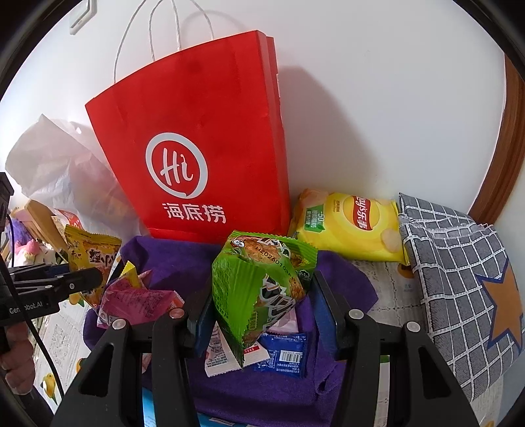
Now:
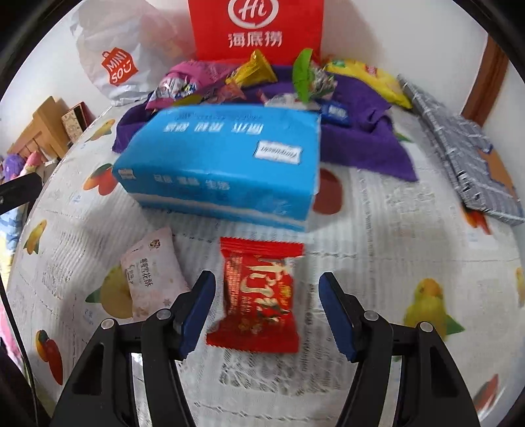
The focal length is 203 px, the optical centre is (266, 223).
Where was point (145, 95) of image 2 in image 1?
hidden
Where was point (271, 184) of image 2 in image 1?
out of view
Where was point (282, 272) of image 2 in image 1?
out of view
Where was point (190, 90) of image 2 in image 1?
hidden
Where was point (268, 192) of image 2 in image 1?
out of view
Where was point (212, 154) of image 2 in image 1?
out of view
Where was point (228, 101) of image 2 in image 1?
hidden
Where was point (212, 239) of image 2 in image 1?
out of view
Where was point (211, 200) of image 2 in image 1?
out of view
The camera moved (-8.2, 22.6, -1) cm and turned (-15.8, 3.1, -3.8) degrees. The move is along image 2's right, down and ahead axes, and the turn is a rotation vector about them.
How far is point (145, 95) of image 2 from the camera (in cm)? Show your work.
In image 1: hidden, so can't triangulate
Depth: about 31.4 cm
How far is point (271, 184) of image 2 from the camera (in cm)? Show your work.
In image 1: out of view, so can't triangulate
Depth: about 10.6 cm
